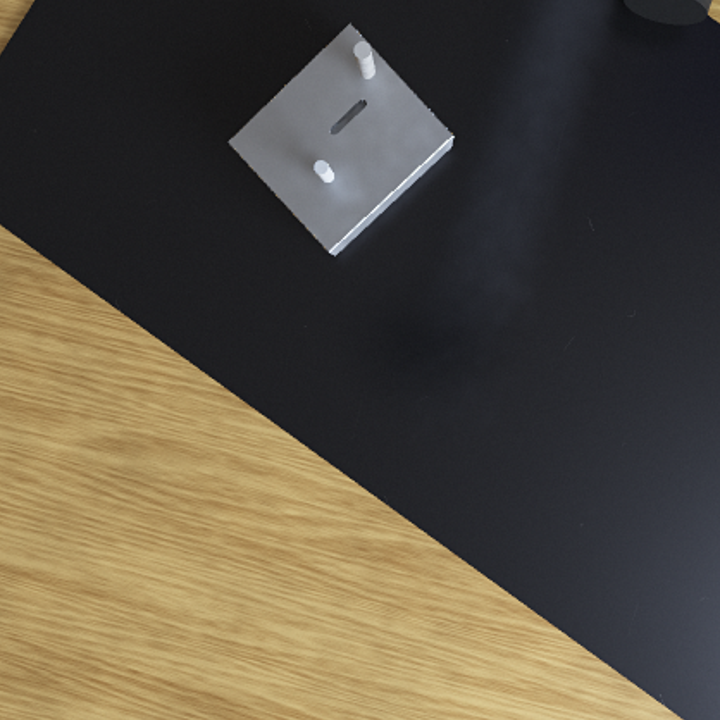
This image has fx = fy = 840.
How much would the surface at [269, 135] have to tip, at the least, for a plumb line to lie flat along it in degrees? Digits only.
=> 90
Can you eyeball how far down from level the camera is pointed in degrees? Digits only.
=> 84
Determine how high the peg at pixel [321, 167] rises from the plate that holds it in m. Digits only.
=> 0.03
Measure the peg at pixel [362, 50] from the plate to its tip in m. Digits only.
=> 0.04
